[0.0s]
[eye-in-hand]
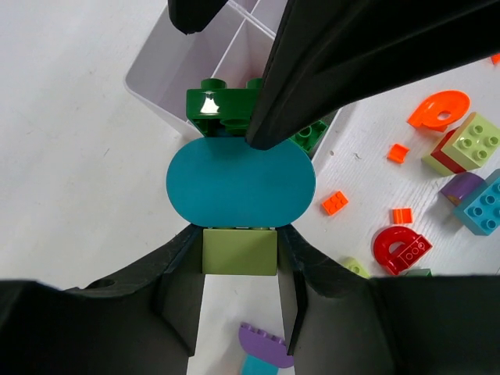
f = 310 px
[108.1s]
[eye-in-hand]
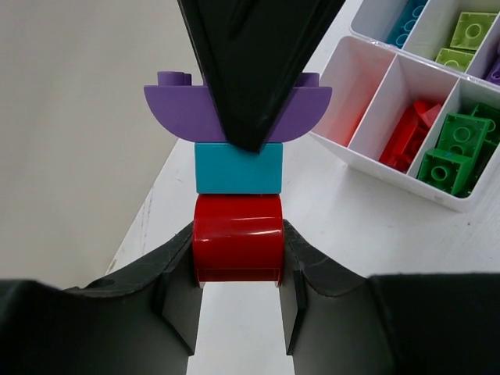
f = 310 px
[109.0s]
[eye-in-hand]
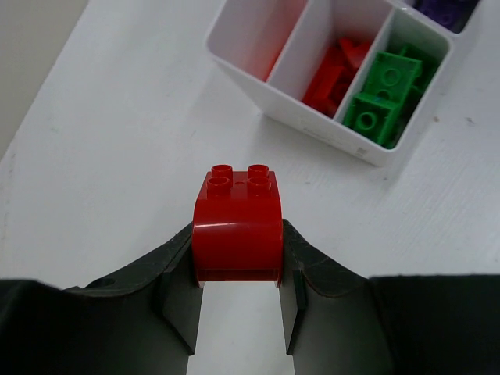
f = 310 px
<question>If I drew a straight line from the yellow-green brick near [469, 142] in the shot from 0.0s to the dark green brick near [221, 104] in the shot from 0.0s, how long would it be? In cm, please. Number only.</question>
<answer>26.4</answer>
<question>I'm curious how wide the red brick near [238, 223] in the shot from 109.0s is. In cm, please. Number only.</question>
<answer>3.2</answer>
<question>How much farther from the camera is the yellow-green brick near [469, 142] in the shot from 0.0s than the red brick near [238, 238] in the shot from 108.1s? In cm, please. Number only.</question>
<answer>15.9</answer>
